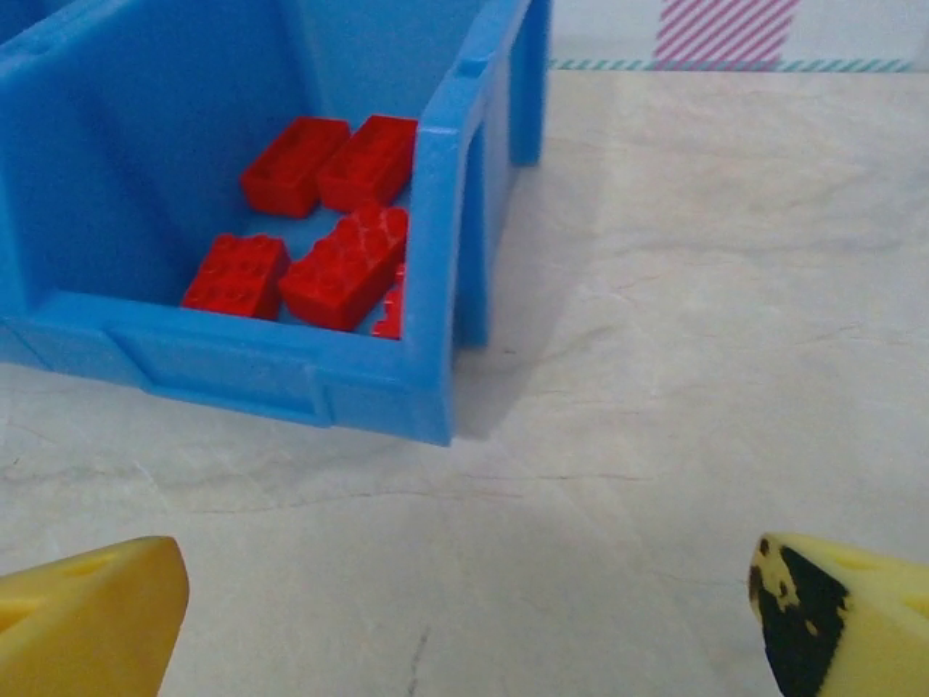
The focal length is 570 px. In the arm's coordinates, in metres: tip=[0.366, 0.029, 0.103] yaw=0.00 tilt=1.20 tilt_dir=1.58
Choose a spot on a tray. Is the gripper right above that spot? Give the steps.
Tray: at (219, 371)
Going straight down, the gripper lands at: (477, 689)
Offset right in the picture ~ -0.079 m
Offset up in the picture ~ 0.082 m
Picture right, in the arm's axes = (cos(yaw), sin(yaw)) = (cos(0.00), sin(0.00)) = (1.000, 0.000)
Picture up, in the arm's axes = (-sin(yaw), cos(yaw)) = (0.000, 1.000)
Move = offset right * picture right + offset up * picture up = -0.079 * (1.000, 0.000) + 0.082 * (0.000, 1.000) = (-0.079, 0.082) m
New position = tip + move = (0.366, 0.029) + (-0.079, 0.082) = (0.287, 0.111) m
Length of the move = sqrt((-0.079)**2 + 0.082**2) = 0.114 m
Lined up (within 0.02 m)? 0.114 >= 0.02, so no
